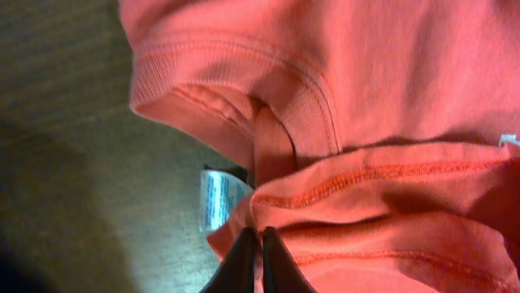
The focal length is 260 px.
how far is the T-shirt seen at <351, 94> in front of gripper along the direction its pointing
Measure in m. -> 0.034
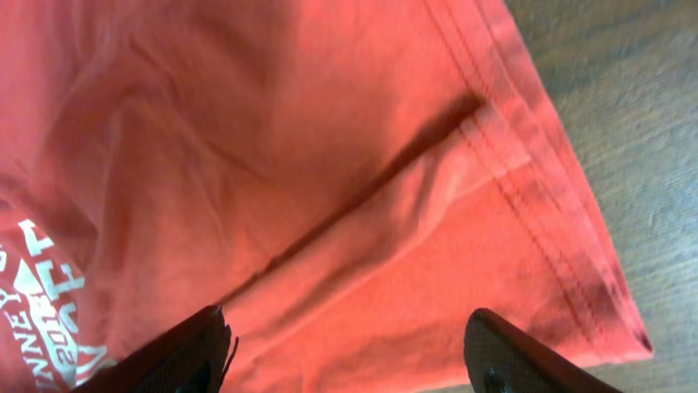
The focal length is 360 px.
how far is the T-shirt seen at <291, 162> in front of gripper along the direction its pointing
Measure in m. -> 0.103
